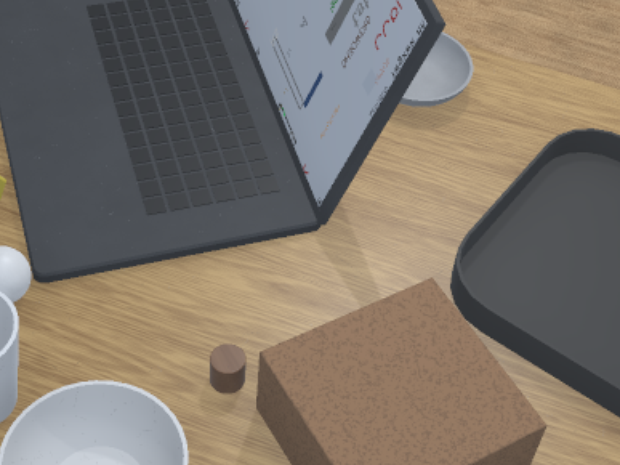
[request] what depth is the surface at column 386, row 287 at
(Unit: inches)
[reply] Relative to the camera, the surface at column 386, row 287 sits at a depth of 38 in.
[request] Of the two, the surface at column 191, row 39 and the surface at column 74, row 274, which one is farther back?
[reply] Of the two, the surface at column 191, row 39 and the surface at column 74, row 274, the farther is the surface at column 191, row 39.
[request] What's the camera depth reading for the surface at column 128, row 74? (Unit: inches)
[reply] The surface at column 128, row 74 lies at roughly 42 in from the camera.
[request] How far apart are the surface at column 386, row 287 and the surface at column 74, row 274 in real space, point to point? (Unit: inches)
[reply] Going straight from the surface at column 386, row 287 to the surface at column 74, row 274 covers 10 in.
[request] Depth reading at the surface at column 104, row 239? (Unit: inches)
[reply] Relative to the camera, the surface at column 104, row 239 sits at a depth of 38 in.
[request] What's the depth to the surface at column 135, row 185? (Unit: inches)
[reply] The photo places the surface at column 135, row 185 at a depth of 39 in.
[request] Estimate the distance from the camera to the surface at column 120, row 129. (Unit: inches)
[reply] The distance from the camera to the surface at column 120, row 129 is 41 in.
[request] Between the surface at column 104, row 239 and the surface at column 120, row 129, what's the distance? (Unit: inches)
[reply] Going straight from the surface at column 104, row 239 to the surface at column 120, row 129 covers 5 in.
